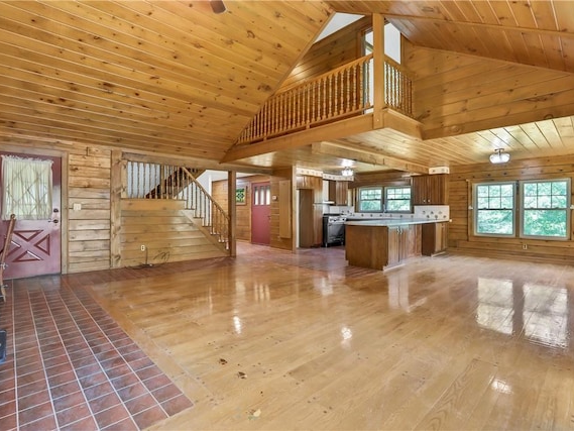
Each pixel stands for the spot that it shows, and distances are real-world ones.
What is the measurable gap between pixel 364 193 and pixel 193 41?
7164 millimetres

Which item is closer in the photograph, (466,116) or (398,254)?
(466,116)

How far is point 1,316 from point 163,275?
7.25ft

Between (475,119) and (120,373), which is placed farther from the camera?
(475,119)

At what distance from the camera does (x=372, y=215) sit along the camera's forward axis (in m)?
9.49

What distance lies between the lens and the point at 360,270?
18.1 feet

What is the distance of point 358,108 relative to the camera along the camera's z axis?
424 cm

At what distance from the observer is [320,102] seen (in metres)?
4.85

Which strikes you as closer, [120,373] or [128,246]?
[120,373]

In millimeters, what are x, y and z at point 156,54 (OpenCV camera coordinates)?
(-1665, -2067, 3862)

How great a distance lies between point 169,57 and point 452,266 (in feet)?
19.6

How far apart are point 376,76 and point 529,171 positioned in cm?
523

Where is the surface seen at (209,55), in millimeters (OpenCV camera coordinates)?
(-1054, -2179, 4096)

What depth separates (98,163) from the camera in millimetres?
5463

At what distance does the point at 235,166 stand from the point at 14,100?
13.2ft

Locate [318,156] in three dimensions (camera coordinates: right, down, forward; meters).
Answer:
(0.65, -1.21, 6.26)

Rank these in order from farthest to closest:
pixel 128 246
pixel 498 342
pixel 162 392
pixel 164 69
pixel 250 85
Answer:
pixel 128 246 → pixel 250 85 → pixel 164 69 → pixel 498 342 → pixel 162 392

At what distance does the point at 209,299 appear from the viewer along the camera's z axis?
147 inches

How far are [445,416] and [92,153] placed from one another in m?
6.14

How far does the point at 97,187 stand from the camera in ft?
17.9

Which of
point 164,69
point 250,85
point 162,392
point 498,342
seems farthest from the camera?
point 250,85

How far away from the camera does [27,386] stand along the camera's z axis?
189cm

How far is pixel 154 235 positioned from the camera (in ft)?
20.3
